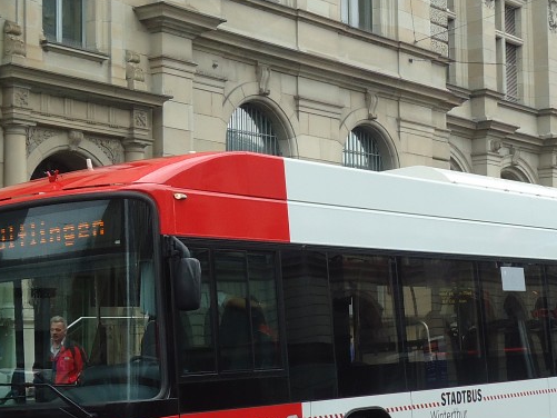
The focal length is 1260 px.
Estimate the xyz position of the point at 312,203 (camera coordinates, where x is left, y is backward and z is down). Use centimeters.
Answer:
(-31, -1115, -4)

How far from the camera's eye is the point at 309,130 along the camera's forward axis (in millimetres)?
25441

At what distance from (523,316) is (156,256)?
19.0ft

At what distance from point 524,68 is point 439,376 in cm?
2485

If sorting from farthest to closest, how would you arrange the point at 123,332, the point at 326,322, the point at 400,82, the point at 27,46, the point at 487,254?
the point at 400,82, the point at 27,46, the point at 487,254, the point at 326,322, the point at 123,332

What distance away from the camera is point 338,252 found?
11320mm

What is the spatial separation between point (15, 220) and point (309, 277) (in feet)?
8.32

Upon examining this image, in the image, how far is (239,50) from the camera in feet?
78.2

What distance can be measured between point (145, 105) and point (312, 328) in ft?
38.0

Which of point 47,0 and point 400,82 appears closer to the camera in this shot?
point 47,0

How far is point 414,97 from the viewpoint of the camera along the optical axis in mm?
28218

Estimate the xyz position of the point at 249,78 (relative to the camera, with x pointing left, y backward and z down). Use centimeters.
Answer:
(54, -2415, -248)

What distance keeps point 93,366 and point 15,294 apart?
98 centimetres

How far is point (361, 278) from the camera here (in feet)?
37.8

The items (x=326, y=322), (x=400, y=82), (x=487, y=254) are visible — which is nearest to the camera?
(x=326, y=322)

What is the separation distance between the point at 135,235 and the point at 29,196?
3.59 feet

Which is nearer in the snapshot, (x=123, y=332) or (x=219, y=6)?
(x=123, y=332)

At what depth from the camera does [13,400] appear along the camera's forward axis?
962 centimetres

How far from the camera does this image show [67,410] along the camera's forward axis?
30.6 feet

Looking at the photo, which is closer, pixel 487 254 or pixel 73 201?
pixel 73 201

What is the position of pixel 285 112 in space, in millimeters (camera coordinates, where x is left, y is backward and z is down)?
(-139, -24968, -1893)

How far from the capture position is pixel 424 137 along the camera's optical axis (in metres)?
28.5

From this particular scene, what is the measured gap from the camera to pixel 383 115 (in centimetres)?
2735
